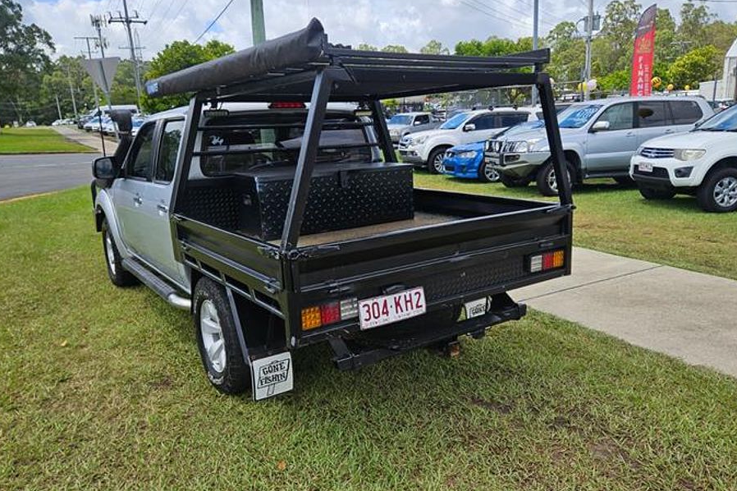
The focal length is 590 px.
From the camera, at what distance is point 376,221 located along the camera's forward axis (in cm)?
397

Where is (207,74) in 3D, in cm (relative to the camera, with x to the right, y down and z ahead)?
(-85, -91, 322)

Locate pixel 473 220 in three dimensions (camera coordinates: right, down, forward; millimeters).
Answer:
(563, -134, 3119)

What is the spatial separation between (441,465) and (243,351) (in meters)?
1.24

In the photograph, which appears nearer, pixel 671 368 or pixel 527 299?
pixel 671 368

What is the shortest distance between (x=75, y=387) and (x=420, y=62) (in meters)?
3.07

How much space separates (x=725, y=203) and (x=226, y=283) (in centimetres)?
854

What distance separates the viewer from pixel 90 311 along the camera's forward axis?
18.2ft

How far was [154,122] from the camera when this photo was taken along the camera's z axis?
494cm

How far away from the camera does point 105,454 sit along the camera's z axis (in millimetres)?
3185

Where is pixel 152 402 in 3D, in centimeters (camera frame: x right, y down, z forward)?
(-133, 97, 372)

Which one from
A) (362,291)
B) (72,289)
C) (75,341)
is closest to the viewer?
(362,291)

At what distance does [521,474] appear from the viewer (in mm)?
2787

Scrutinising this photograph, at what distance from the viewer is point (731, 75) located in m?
27.2

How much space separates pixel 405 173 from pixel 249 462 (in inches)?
81.1

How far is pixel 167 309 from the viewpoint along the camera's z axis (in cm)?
545

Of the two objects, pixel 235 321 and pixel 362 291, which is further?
pixel 235 321

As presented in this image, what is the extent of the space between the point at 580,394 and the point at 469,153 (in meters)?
10.5

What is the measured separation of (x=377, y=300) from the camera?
287 cm

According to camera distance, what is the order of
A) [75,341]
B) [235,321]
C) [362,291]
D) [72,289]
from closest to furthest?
[362,291] → [235,321] → [75,341] → [72,289]

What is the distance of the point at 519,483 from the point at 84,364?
3.21m

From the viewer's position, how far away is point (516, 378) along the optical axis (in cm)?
374

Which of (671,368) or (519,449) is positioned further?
(671,368)
